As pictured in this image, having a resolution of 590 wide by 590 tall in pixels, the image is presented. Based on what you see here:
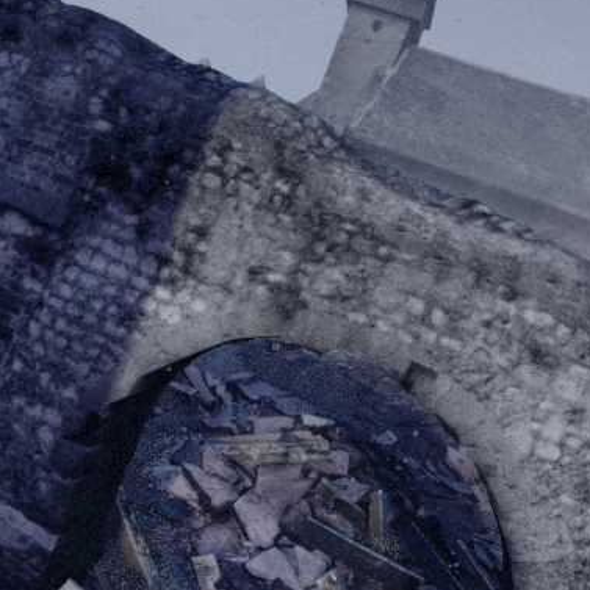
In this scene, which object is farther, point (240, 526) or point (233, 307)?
point (240, 526)

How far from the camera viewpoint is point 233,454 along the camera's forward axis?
7.26 metres

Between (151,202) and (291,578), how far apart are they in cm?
426

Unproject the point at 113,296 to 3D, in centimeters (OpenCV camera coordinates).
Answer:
(-123, -2, 355)

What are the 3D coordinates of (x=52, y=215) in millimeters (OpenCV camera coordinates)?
(-1719, -594, 3629)

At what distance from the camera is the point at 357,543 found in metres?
6.02

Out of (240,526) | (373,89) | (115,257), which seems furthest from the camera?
(373,89)

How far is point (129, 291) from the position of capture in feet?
11.5

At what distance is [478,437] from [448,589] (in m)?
3.83

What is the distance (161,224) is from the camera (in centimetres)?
342

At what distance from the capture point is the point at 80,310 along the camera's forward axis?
3.62 m

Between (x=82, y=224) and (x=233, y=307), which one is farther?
(x=82, y=224)

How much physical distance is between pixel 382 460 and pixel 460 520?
1.35 metres

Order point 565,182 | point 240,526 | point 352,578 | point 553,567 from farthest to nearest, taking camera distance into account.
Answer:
point 565,182 → point 240,526 → point 352,578 → point 553,567

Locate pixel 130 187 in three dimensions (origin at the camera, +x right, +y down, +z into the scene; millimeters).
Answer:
(-1126, -764, 3450)

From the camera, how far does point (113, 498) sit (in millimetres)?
4439

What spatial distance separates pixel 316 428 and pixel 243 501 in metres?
1.77

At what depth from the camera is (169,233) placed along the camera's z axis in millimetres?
3406

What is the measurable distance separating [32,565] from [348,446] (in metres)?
4.57

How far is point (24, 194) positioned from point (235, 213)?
1631mm

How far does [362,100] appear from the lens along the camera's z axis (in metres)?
21.4

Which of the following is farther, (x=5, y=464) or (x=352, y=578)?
(x=352, y=578)

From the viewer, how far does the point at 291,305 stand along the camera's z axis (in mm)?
3187
